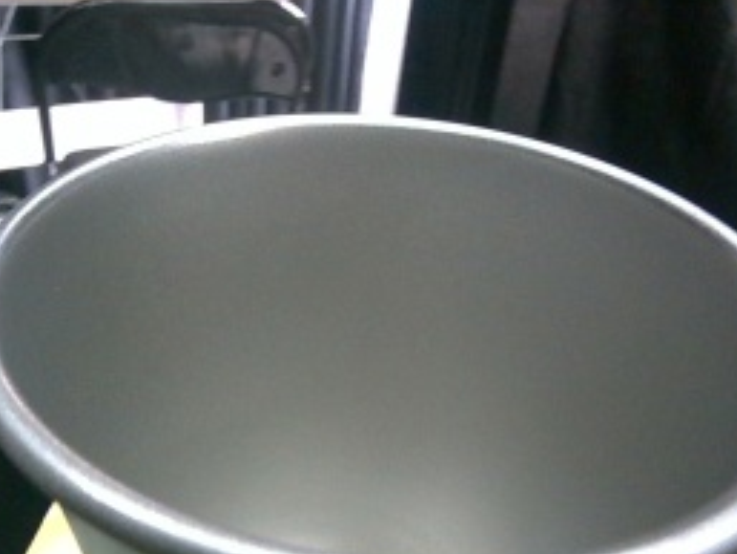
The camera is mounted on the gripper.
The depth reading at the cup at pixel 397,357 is 13.7 cm.
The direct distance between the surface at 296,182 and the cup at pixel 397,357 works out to 4.4 cm.
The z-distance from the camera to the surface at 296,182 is 12.5 cm.
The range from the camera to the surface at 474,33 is 138.0 cm.
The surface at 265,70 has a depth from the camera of 97.6 cm.
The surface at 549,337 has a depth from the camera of 11.4 cm.
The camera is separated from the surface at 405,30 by 137.5 cm.
